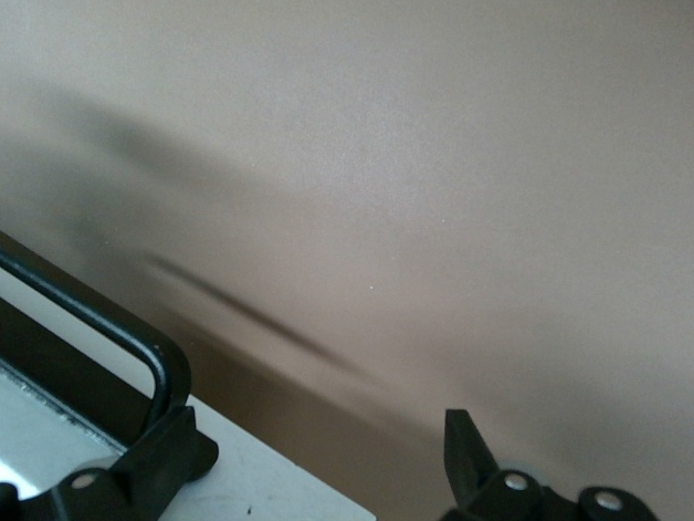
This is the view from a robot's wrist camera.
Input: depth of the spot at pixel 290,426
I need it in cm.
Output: 29.9 cm
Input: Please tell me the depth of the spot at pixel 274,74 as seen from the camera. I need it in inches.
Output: 11.6 in
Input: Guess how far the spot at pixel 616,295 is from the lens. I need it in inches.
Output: 9.5 in
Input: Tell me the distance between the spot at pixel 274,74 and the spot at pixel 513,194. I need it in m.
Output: 0.178 m
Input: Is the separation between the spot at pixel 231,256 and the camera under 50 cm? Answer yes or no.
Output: Yes
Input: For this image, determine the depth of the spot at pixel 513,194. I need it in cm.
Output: 25.5 cm
